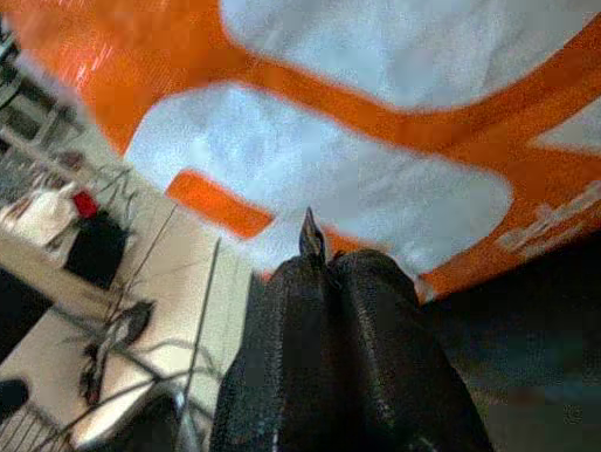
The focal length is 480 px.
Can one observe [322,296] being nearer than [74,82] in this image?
Yes

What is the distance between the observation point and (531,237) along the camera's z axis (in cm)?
26.0

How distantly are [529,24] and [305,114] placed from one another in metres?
0.09

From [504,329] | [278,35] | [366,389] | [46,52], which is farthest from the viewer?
[504,329]

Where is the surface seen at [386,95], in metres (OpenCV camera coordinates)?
(0.036, -0.054, 0.196)

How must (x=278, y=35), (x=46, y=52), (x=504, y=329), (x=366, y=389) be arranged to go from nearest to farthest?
(x=366, y=389)
(x=278, y=35)
(x=46, y=52)
(x=504, y=329)

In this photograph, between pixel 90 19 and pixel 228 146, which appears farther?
pixel 228 146

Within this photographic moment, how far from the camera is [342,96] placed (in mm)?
200

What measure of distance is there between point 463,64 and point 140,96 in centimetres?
14.6

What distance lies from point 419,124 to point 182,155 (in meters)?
0.12

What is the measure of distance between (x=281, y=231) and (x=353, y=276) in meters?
0.20

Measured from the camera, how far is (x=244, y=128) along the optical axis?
0.22 metres

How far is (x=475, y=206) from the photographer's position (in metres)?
0.24

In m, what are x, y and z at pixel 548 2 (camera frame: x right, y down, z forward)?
(0.088, -0.079, 0.168)

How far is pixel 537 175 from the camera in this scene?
0.22 metres

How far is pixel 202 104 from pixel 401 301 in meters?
0.17

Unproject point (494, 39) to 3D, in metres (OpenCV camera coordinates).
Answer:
(0.072, -0.070, 0.176)

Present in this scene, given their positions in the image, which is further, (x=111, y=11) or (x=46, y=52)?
(x=46, y=52)

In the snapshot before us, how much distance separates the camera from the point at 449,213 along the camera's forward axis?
0.25 meters

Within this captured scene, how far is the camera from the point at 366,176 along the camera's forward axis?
23.1cm

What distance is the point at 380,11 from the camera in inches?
6.70

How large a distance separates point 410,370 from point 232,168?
0.644 feet

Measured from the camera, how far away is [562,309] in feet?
0.92
